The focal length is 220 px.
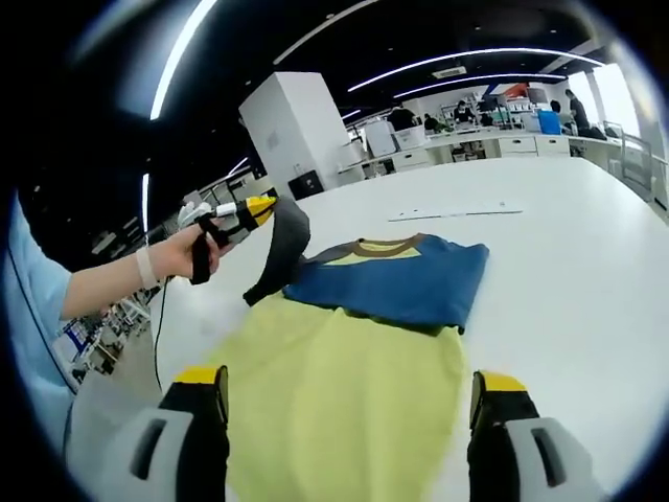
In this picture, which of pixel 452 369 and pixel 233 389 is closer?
pixel 452 369

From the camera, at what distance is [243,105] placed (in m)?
2.397

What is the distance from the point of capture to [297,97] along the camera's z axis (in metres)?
2.207

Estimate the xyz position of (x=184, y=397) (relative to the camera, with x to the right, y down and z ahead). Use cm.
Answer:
(-6.7, 5.4, 6.1)

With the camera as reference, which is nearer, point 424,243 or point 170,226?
point 424,243

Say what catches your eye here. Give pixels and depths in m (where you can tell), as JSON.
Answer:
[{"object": "white table", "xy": [564, 282]}, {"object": "blue folded panel", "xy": [404, 288], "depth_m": 0.253}]

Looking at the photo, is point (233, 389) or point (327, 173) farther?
point (327, 173)

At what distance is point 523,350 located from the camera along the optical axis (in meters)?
0.128

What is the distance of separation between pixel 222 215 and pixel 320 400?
0.279 meters

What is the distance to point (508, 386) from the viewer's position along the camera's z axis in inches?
2.70

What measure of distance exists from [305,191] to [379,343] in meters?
2.653

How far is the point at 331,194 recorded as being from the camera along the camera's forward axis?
1.113 meters

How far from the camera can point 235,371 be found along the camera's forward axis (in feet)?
0.769

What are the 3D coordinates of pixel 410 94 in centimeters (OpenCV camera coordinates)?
(178.9, -487.9, 459.8)

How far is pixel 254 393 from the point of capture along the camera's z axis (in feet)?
0.646

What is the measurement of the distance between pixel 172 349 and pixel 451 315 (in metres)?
0.519

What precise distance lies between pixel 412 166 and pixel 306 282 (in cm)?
213.3

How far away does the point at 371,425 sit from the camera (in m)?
0.133
